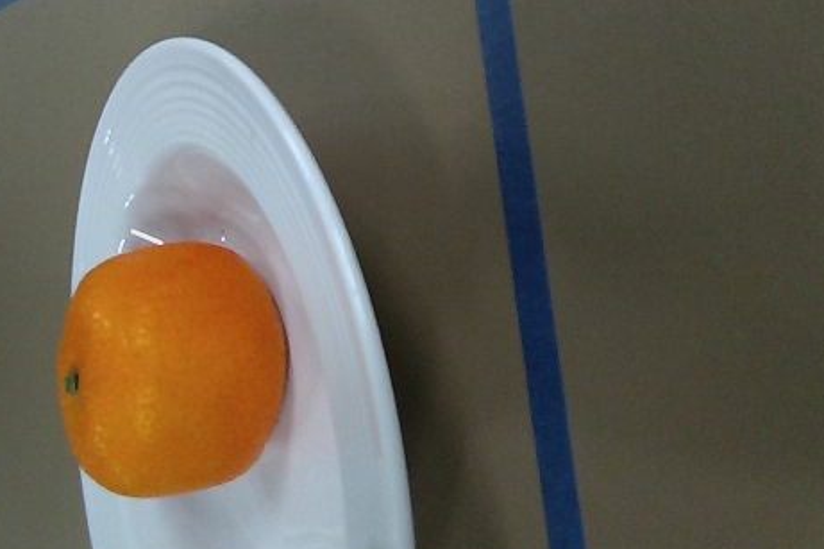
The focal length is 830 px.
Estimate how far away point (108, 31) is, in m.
0.335
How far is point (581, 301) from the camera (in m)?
0.204
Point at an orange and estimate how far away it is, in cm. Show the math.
Pixel: (172, 347)
Opposite edges: (156, 247), (188, 490)
Apparent span = sqrt((188 - 156)^2 + (490 - 247)^2) = 245 px
Physical span ≈ 6.4 cm
Depth = focal length * physical span / apparent span = 830 * 6.4 / 245 = 21.7 cm
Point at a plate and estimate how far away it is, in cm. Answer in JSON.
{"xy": [197, 158], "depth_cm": 22.7}
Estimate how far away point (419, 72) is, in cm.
23.6
